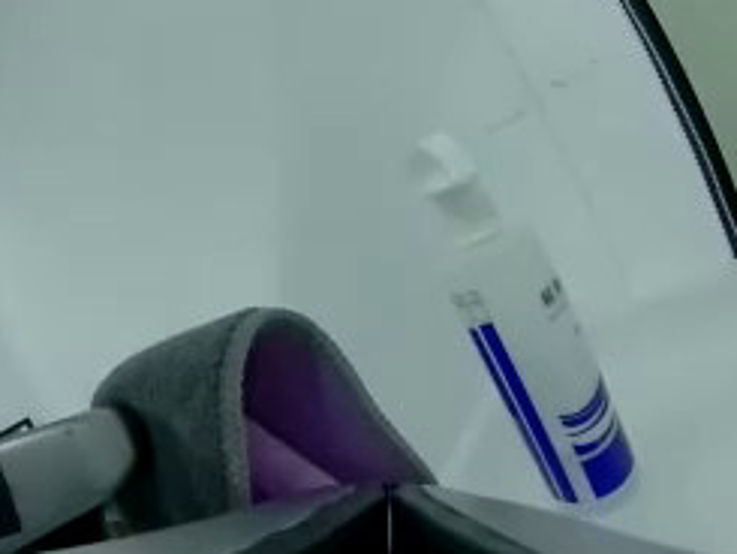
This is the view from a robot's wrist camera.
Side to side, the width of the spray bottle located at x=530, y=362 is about 6 cm.
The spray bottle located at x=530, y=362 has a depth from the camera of 23 cm.
